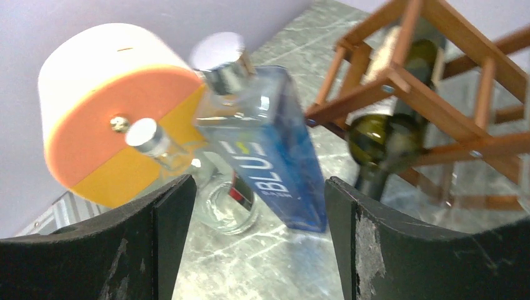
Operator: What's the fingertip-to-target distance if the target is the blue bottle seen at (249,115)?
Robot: 4.6 centimetres.
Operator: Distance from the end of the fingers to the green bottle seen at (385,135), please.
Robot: 15.8 centimetres.
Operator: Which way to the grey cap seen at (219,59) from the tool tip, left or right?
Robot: Left.
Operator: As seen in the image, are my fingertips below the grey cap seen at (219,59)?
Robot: Yes.
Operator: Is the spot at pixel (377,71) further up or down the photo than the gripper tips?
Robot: Up.
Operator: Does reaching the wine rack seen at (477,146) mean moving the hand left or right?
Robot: Right.
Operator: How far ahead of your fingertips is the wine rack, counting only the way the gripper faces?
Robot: 6.9 centimetres.
